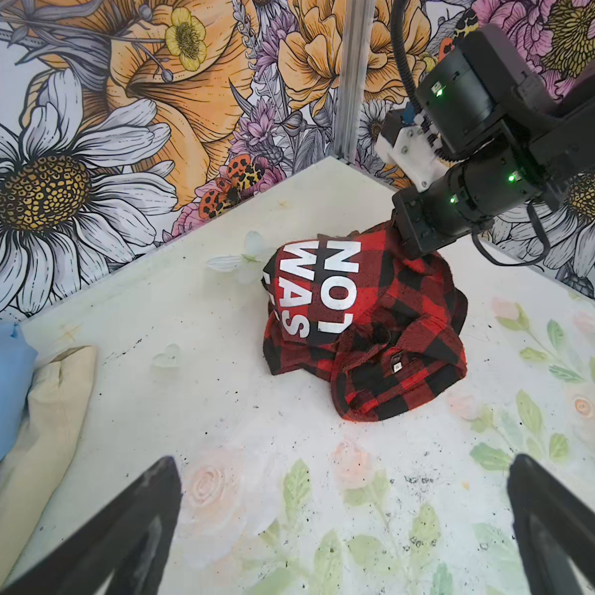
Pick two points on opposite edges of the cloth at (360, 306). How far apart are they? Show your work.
Actual size ≈ 19.9 cm
Endpoints: (346, 236), (384, 419)
Size in the image = √((384 - 346)² + (419 - 236)²) = 187 px
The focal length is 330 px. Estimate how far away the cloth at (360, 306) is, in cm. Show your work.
Depth = focal length × actual size / size in the image = 330 × 19.9 / 187 = 35.1 cm
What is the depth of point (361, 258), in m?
0.365
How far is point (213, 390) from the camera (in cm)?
40.5
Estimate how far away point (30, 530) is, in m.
0.299
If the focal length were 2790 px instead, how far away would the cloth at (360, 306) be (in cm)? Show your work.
Depth = focal length × actual size / size in the image = 2790 × 19.9 / 187 = 296.9 cm
